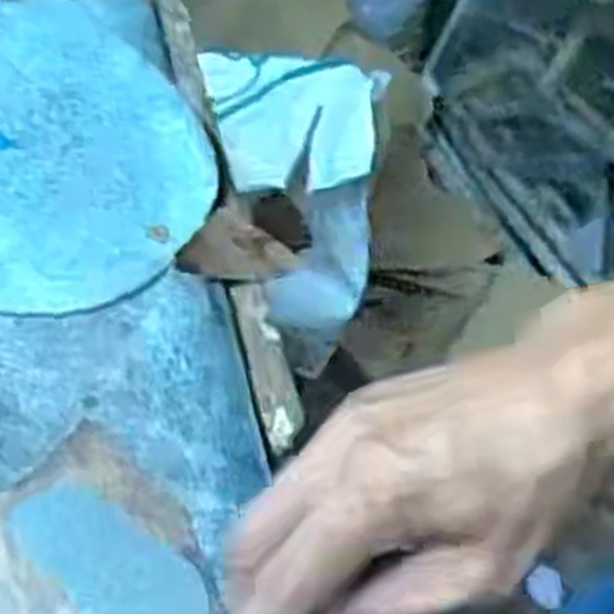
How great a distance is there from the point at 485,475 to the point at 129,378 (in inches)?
7.59

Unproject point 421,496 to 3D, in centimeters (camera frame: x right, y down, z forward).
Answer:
(3.4, 5.6, 33.7)

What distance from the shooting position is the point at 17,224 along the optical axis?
0.518 metres

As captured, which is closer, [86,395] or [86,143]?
[86,395]

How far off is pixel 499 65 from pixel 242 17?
441mm

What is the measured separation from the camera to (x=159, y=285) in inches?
19.86

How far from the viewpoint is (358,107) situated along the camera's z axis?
131.9cm

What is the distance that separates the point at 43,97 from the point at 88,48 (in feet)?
0.135

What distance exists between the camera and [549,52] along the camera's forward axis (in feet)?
6.029

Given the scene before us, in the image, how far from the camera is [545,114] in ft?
6.031

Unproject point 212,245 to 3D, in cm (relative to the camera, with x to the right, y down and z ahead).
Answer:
(-4.4, -2.9, 51.9)

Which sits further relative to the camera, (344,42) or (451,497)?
(344,42)

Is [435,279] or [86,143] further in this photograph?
[435,279]

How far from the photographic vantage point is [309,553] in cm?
34.5

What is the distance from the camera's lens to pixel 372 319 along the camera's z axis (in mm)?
1652

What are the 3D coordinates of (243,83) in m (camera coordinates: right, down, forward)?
(-0.078, -0.277, 1.368)

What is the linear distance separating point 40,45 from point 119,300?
174 millimetres

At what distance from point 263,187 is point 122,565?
90.9 cm

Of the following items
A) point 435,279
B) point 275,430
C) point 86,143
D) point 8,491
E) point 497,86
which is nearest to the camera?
point 8,491

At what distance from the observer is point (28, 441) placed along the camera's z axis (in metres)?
0.455

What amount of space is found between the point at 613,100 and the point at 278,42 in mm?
568

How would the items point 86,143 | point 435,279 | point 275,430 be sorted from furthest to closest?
point 435,279, point 86,143, point 275,430

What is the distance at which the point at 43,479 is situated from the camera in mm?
440
